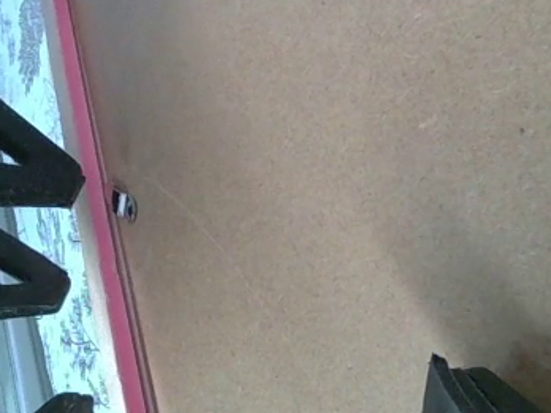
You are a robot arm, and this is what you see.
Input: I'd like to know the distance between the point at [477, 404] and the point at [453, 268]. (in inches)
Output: ~0.9 in
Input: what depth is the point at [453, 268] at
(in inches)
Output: ~4.0 in
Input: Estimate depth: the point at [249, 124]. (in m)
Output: ~0.150 m
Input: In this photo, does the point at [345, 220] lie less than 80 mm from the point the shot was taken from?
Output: No
